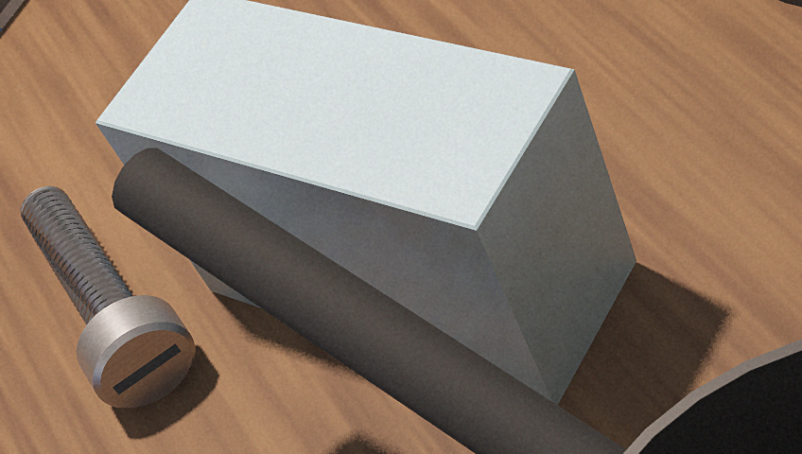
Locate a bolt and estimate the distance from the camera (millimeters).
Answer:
(120, 324), 533 millimeters

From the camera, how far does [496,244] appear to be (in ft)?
1.46

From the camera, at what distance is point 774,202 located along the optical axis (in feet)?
1.73

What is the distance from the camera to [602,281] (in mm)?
511

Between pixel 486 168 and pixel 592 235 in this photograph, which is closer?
pixel 486 168

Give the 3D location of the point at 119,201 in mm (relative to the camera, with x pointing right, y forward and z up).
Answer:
(-81, 451, 7)

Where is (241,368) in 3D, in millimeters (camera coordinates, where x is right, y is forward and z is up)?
(-56, 555, -50)

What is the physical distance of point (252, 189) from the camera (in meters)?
0.49

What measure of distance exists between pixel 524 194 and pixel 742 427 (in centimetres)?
9.5

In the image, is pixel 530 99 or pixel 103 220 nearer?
pixel 530 99

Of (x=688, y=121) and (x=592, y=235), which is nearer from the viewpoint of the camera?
(x=592, y=235)

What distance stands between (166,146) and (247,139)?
3.0 centimetres

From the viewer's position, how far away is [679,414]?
0.38m

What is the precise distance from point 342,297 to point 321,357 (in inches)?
5.33

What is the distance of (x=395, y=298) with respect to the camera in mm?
499

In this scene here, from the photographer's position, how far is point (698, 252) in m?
0.53

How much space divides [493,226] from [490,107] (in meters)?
0.04

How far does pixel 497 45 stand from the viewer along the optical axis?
24.17 inches
